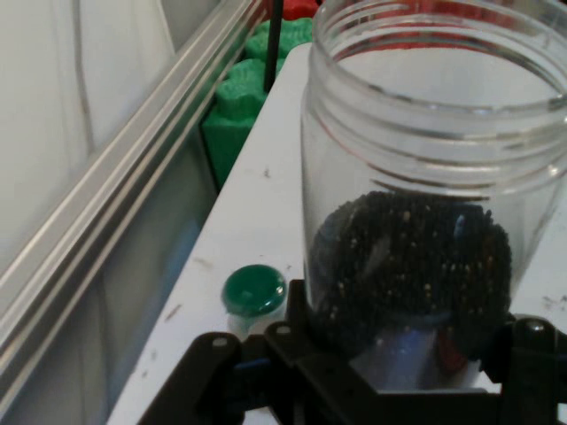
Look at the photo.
**Question:** What's the camera depth reading for point (267, 173)? Tell me briefly.
**Answer:** It's 21.4 in away.

**Question:** checking depth order, point (121, 47) or point (244, 30) nearer the camera? Tell me briefly.
**Answer:** Point (121, 47) is closer.

**Question:** Depth estimate for point (236, 295), please. Tell me briefly.
**Answer:** About 11.5 in from the camera.

**Question:** What depth does the camera see point (68, 238) at? Tell me briefly.
**Answer:** That's 20.2 in.

**Question:** Next, the distance between point (68, 238) and point (236, 295). Tell me briefly.
**Answer:** Approximately 11.1 in.

